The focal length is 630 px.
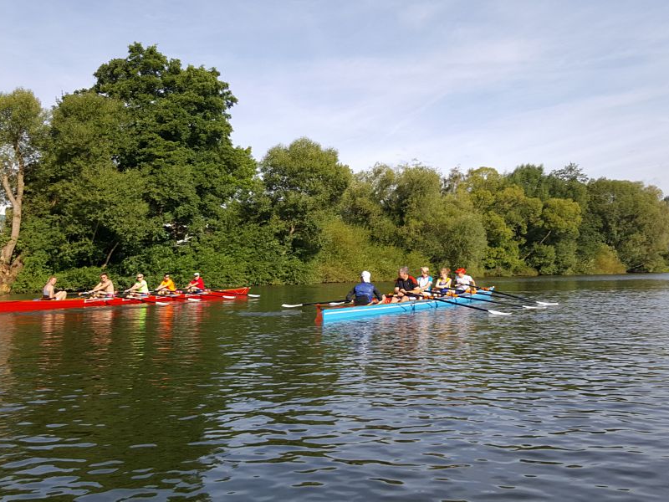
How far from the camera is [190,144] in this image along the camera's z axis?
1961 inches

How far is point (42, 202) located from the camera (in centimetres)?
4552

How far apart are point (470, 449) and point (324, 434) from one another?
1.95 m

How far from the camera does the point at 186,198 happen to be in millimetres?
47349

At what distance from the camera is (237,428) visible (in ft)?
29.0

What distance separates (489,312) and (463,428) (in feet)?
58.5

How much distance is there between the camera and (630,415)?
30.7ft

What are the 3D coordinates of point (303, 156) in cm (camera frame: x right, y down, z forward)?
(-274, -849, 5638)

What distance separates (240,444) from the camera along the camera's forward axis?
8112 mm

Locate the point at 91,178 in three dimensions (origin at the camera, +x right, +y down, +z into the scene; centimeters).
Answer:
(-1647, -491, 4237)

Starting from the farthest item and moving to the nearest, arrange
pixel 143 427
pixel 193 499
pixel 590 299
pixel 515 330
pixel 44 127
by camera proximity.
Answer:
pixel 44 127 → pixel 590 299 → pixel 515 330 → pixel 143 427 → pixel 193 499

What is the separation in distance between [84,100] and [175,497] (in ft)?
142

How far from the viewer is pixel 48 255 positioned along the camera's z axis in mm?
44947

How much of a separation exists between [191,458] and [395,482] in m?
2.52

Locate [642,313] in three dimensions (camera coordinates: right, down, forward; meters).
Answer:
(12.52, 2.53, 25.99)

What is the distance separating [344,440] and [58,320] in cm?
1912

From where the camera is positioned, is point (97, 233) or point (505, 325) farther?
point (97, 233)

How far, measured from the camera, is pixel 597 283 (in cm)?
5887

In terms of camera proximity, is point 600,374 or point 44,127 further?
point 44,127

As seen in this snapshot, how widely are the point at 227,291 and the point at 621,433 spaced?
1170 inches

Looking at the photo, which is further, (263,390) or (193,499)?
(263,390)

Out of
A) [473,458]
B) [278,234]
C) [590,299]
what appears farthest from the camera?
[278,234]

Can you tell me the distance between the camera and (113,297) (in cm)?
3019
